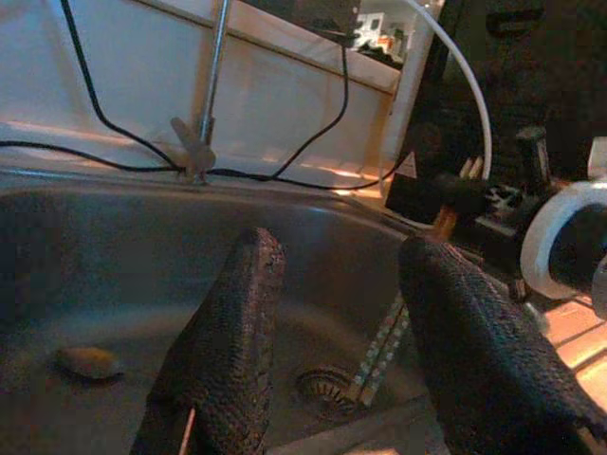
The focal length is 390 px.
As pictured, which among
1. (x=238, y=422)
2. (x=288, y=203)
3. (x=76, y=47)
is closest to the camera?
(x=238, y=422)

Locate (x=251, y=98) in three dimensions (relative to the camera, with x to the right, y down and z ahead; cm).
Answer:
(-7.6, -20.8, 59.2)

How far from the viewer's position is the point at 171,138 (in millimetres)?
544

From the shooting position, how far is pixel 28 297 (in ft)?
1.250

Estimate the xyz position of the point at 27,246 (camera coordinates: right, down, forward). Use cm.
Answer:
(-26.5, 1.5, 36.9)

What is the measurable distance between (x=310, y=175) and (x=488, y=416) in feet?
2.142

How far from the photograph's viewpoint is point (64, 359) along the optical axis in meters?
0.403

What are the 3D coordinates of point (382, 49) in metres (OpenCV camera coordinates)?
(0.154, -0.339, 0.701)

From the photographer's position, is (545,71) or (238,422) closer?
(238,422)

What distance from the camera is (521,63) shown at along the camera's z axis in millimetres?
467

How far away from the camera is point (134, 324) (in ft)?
1.550

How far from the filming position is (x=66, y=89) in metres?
0.453

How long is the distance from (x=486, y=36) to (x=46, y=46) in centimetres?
54.8

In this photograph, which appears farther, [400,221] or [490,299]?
[400,221]

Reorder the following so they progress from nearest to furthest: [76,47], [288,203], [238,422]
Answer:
[238,422], [76,47], [288,203]

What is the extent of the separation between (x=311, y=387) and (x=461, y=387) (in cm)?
47.2

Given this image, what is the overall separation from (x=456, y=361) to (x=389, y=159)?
0.626m

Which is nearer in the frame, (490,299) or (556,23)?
(490,299)

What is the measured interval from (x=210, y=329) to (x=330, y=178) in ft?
2.211

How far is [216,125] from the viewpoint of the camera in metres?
0.579

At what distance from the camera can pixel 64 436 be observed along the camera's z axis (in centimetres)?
34.6

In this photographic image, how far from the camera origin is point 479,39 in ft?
1.679

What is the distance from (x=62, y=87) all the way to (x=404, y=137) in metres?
0.494
